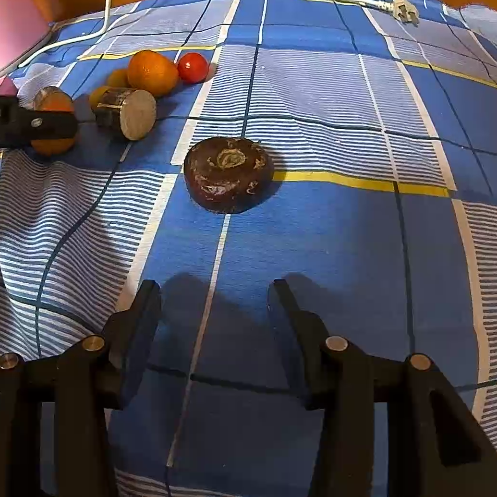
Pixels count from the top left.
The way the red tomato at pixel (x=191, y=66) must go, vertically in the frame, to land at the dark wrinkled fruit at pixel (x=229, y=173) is down.
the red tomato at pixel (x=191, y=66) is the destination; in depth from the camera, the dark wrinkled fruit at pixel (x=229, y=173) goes farther
